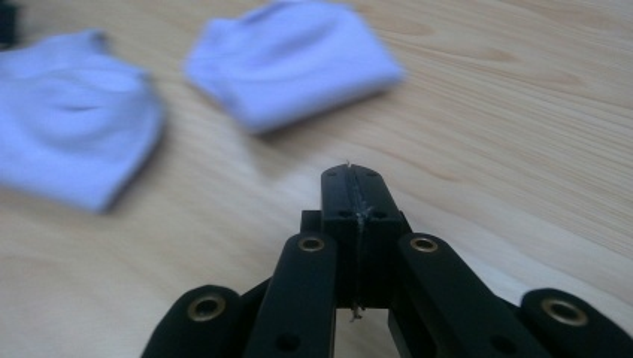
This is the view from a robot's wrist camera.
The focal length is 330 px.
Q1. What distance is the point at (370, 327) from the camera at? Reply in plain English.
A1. Looks like 10.8 centimeters.

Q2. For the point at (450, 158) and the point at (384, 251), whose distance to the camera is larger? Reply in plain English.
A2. The point at (450, 158) is the more distant one.

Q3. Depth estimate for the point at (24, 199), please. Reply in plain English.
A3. Roughly 14.4 centimeters.

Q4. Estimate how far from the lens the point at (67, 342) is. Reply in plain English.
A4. Looks like 11.6 centimeters.

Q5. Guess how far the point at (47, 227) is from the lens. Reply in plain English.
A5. It's roughly 13.8 centimeters from the lens.

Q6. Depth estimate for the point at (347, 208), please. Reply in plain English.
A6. About 8.4 centimeters from the camera.

